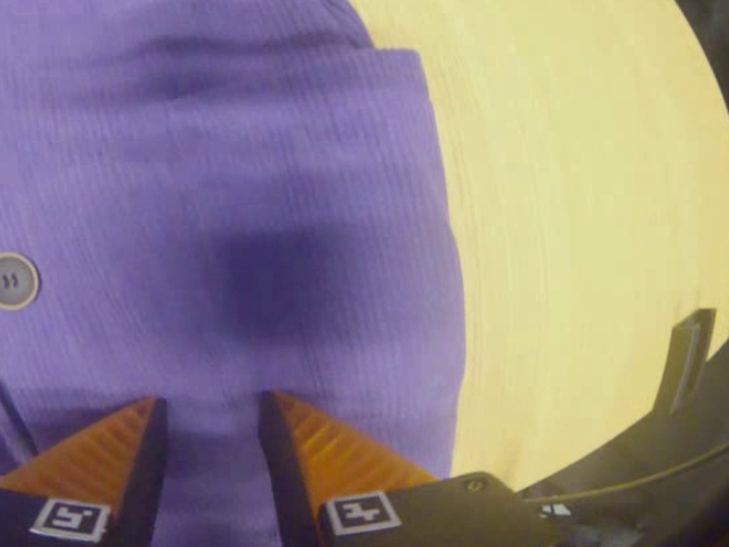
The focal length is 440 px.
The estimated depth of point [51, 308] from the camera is 10.7 centimeters.
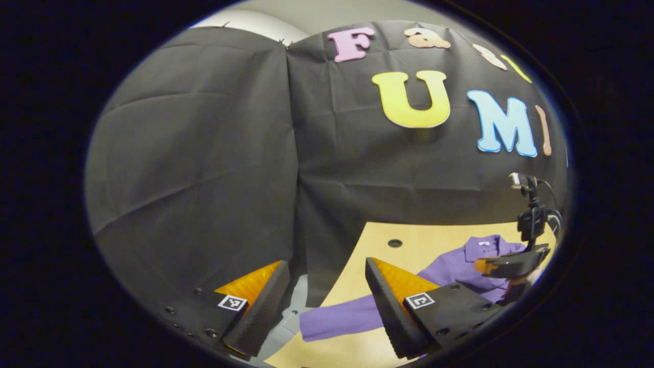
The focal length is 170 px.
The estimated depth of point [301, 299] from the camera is 95.5 centimeters.
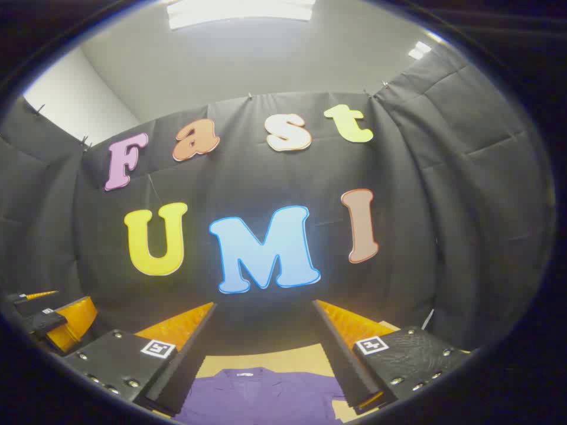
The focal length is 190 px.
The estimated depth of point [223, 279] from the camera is 60.5 centimeters.
